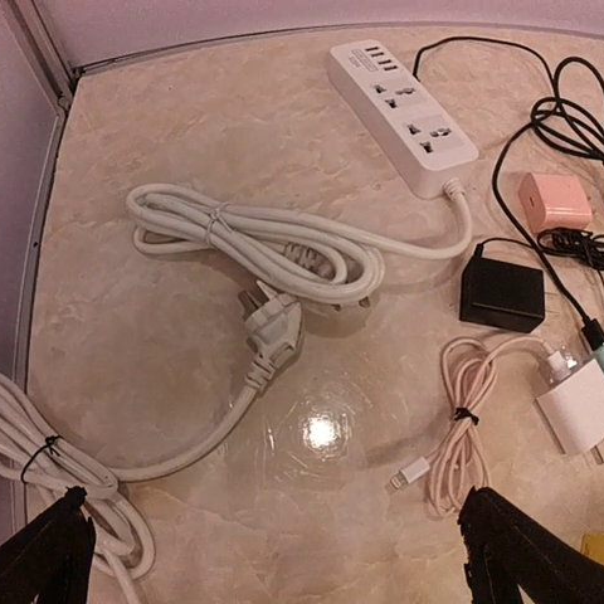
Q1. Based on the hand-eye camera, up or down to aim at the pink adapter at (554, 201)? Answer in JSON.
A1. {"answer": "up"}

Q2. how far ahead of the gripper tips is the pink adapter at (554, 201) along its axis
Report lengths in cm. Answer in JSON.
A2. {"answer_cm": 19.6}

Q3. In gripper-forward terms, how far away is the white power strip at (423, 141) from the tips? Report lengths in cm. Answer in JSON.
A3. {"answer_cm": 23.7}

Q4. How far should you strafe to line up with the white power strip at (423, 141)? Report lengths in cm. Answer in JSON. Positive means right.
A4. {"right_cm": 10.6}

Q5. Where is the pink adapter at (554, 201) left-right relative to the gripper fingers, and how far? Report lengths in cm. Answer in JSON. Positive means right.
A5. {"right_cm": 19.4}

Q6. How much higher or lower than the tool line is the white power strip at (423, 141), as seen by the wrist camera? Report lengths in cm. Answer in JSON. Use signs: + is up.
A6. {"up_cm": 6.3}

